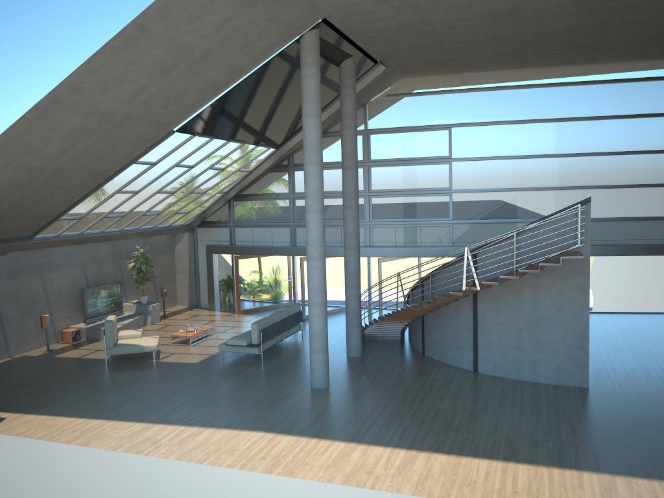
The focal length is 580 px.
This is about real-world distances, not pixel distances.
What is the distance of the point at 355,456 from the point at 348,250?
5.87 m

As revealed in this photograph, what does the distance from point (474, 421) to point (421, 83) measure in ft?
36.2

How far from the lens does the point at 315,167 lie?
11049 millimetres

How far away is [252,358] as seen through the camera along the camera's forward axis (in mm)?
13735

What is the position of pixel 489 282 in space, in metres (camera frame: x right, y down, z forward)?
(2.87, 0.61, 10.50)

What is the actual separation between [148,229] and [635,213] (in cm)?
1401

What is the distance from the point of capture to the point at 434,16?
10.9 metres

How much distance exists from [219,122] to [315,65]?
291 centimetres

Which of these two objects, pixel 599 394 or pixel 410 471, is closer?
pixel 410 471

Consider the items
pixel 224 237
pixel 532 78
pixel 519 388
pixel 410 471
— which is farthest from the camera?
pixel 224 237

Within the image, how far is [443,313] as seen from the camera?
12.8 meters

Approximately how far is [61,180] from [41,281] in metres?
4.93

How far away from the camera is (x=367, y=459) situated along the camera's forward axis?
325 inches

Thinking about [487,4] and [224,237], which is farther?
[224,237]

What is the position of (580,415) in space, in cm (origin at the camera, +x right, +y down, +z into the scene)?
(416, 279, 962)

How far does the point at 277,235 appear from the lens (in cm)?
1860

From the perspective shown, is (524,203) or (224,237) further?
(224,237)

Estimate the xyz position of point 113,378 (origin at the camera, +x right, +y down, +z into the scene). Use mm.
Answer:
(-4737, 2800, 12447)

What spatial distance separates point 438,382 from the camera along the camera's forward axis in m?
11.5

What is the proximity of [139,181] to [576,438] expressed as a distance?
34.9 ft

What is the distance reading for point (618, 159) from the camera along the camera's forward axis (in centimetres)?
1560

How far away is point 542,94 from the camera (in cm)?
1582

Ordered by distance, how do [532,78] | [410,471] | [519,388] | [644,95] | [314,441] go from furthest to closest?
1. [532,78]
2. [644,95]
3. [519,388]
4. [314,441]
5. [410,471]
